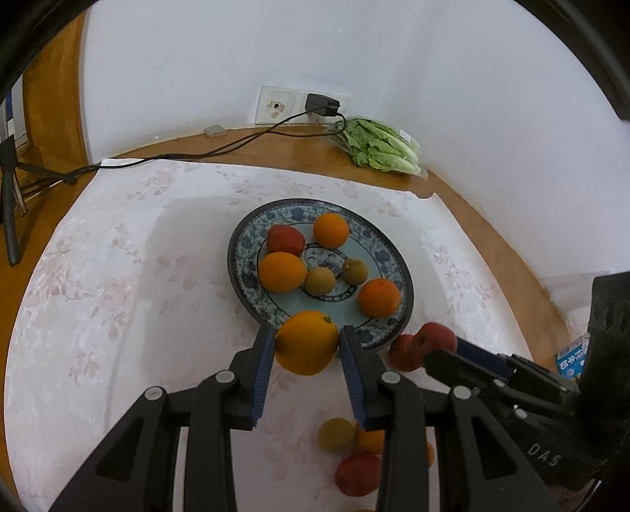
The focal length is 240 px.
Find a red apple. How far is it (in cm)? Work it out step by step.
Position in the image: (286, 240)
Edge pixels: (266, 237), (305, 242)
Size in pixels = √((305 − 266)² + (242 − 237)²) = 39 px
Physical size ≈ 3.3 cm
Depth = focal length × physical size ÷ size in pixels = 240 × 3.3 ÷ 39 = 20.3 cm
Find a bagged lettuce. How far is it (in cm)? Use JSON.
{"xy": [378, 147], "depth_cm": 42.1}
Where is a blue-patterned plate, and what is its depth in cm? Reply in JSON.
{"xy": [240, 236], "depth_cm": 20.7}
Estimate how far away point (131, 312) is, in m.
0.149
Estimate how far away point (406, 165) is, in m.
0.433
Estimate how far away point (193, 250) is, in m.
0.203
